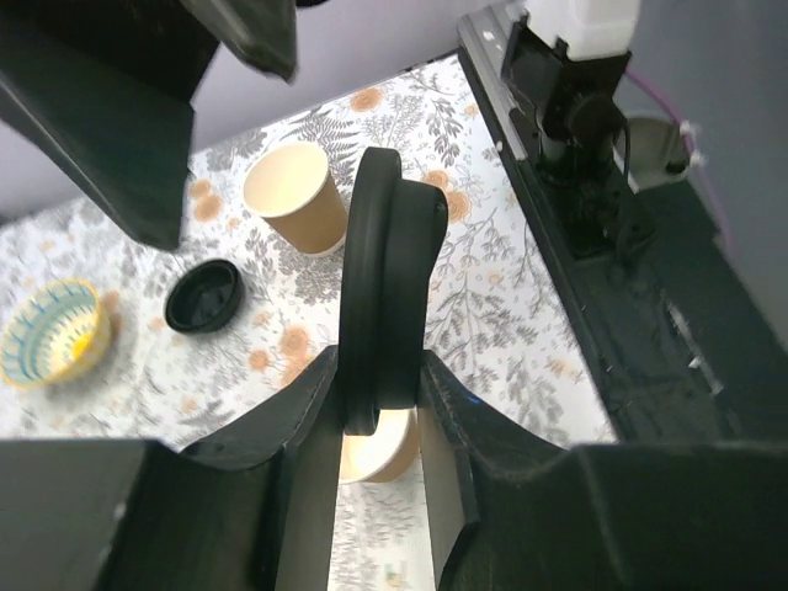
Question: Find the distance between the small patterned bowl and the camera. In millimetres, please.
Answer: Estimated at 539 mm.

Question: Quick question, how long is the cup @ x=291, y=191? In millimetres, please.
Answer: 109 mm.

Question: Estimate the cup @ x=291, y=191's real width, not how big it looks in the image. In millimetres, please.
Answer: 72 mm wide.

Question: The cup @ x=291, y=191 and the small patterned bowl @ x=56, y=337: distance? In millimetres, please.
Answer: My estimate is 336 mm.

